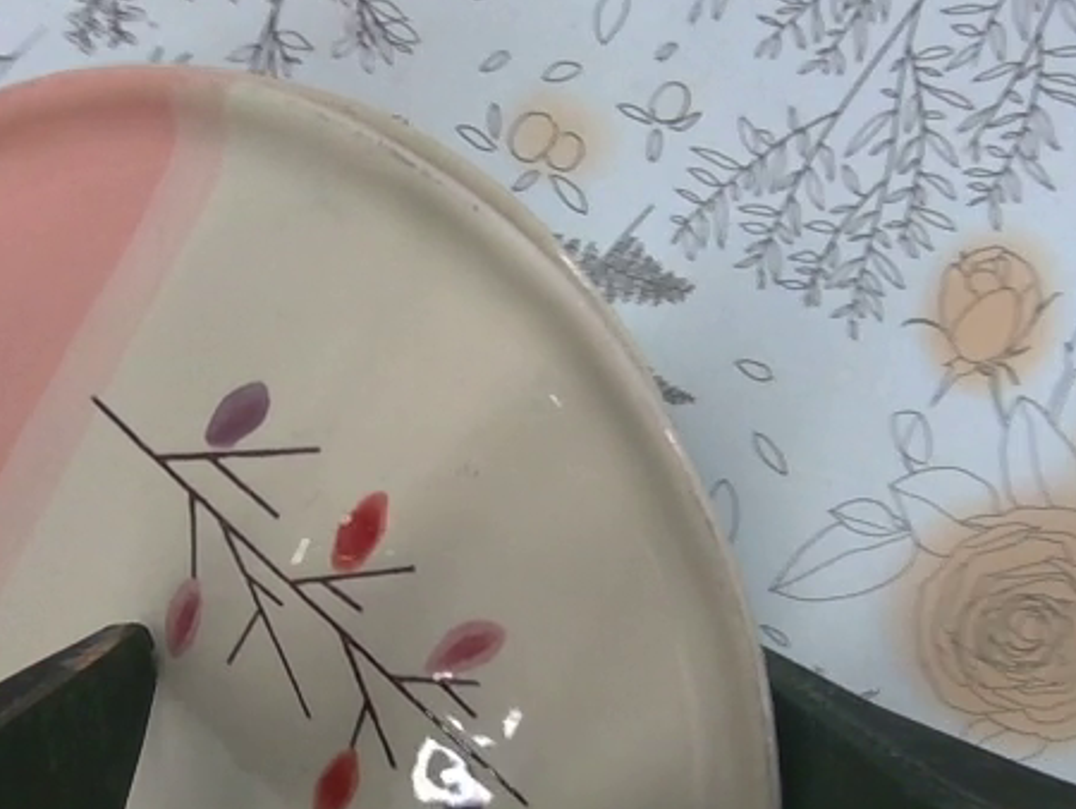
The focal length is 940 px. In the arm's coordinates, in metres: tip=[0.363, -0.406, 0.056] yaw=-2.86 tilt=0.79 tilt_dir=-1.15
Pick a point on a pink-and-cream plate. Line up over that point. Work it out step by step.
Pink-and-cream plate: at (182, 350)
Going straight down, the gripper lands at: (424, 651)
Offset right in the image ≈ -0.036 m
Offset up in the image ≈ 0.046 m
Image right, in the arm's axes = (cos(yaw), sin(yaw)) = (cos(-2.86), sin(-2.86)) = (-0.961, -0.278)
Image up, in the arm's axes = (-sin(yaw), cos(yaw)) = (0.278, -0.961)
Move = offset right · image right + offset up · image up = -0.036 · (-0.961, -0.278) + 0.046 · (0.278, -0.961) = (0.047, -0.034) m
Goal = tip + move = (0.363, -0.406) + (0.047, -0.034) = (0.410, -0.440) m
Distance to move = √(0.047² + (-0.034)²) = 0.058 m
Lined up to begin with (within 0.02 m)? 0.058 ≥ 0.02, so no
